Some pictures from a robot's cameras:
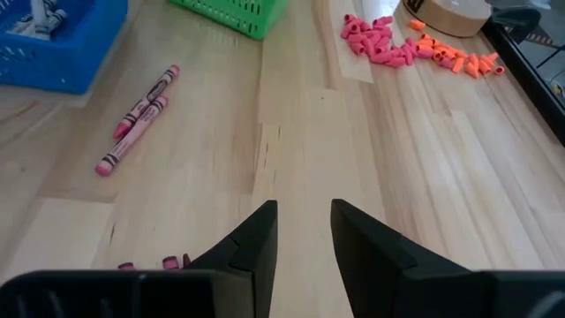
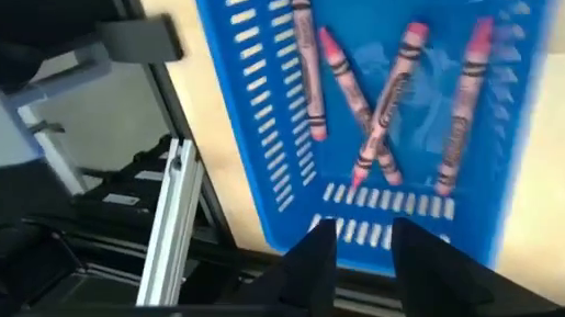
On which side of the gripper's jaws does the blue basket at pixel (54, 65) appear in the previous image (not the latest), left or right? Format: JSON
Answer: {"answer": "left"}
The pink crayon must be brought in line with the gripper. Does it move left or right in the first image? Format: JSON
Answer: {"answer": "right"}
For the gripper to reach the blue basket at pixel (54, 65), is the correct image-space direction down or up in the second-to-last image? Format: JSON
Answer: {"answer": "up"}
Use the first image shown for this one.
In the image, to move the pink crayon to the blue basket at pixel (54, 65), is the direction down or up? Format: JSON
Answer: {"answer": "up"}
